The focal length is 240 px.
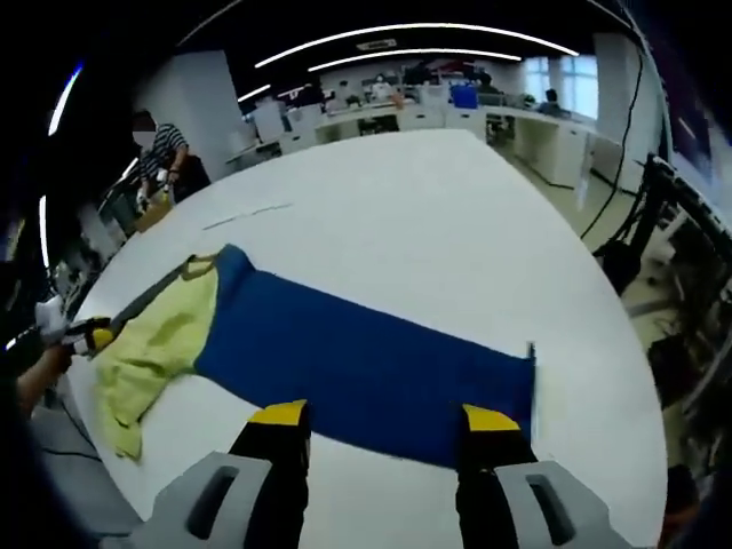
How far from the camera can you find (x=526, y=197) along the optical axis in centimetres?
31.8

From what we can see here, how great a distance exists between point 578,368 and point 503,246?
0.16 m

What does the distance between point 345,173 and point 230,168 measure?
102.41 inches

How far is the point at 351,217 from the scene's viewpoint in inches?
13.39

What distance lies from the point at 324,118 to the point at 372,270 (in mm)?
2443

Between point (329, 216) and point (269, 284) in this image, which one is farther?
point (329, 216)

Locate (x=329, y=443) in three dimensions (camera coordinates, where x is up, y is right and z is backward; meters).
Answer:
(-0.100, -0.033, -0.141)

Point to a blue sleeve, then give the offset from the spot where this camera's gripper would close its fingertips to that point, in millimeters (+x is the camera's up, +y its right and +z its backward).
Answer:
(366, 365), offset (3, -20, -49)

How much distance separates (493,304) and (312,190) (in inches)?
16.63

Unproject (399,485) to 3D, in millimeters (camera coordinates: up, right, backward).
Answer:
(-116, 13, -114)

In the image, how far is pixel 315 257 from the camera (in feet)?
0.94

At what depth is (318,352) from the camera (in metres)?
0.19

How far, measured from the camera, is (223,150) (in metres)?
2.01

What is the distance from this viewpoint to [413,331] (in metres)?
0.19

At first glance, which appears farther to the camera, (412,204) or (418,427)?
(412,204)

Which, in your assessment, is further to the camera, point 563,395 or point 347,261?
point 347,261

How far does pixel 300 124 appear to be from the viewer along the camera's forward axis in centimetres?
181.5

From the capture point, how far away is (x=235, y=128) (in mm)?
2140
